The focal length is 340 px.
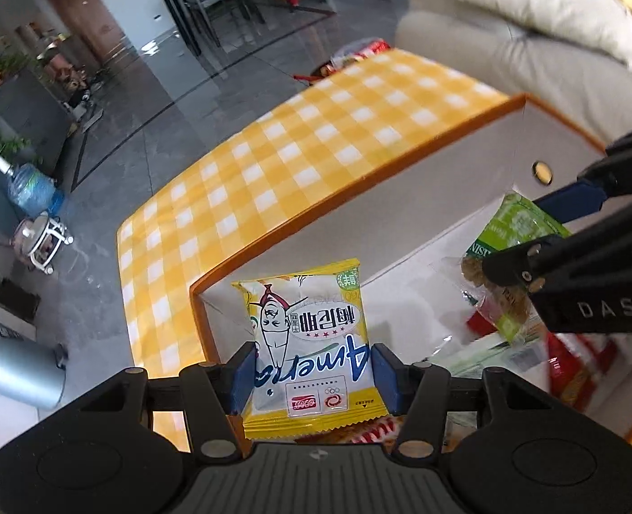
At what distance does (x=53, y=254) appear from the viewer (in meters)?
1.309

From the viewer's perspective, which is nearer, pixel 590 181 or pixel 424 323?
pixel 590 181

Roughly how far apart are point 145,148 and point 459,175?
1744mm

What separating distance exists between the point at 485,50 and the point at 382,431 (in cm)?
65.8

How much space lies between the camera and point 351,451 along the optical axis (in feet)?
0.193

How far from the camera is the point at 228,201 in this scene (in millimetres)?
412

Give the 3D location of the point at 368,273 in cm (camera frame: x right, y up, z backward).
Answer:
(4.5, -1.4, -28.2)

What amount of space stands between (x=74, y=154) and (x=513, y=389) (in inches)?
118.95

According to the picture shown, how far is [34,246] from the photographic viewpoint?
1.211 metres

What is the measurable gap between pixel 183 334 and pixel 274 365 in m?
0.230

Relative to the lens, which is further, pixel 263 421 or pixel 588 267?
pixel 263 421

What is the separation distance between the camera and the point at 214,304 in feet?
0.721

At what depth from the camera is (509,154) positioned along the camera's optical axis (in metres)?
0.247

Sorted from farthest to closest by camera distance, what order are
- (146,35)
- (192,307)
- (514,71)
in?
(146,35), (514,71), (192,307)

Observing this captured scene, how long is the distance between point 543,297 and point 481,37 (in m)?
0.656

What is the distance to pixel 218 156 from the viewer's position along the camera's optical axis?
0.473 meters

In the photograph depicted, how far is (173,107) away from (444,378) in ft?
6.842

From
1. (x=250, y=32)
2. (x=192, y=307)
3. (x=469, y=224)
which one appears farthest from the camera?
(x=250, y=32)

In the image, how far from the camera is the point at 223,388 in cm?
9.8

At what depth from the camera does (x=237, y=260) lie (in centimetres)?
20.6

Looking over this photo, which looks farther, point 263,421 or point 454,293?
point 454,293

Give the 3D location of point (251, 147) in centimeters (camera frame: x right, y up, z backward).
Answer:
(-9.2, 15.6, -45.6)

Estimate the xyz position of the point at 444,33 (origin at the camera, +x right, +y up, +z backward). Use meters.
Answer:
(0.270, 0.477, -0.562)
